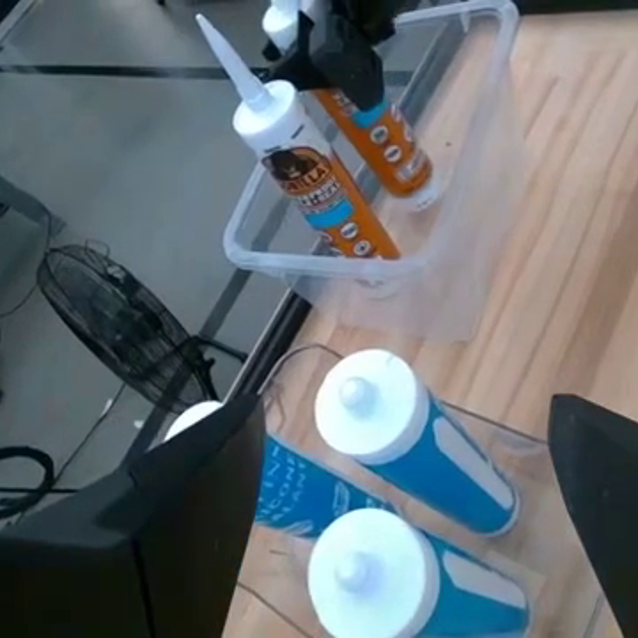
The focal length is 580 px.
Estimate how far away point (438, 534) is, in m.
0.422
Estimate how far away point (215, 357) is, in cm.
180.1
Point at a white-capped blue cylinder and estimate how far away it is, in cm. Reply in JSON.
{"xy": [383, 424], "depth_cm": 23.4}
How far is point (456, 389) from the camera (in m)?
0.470
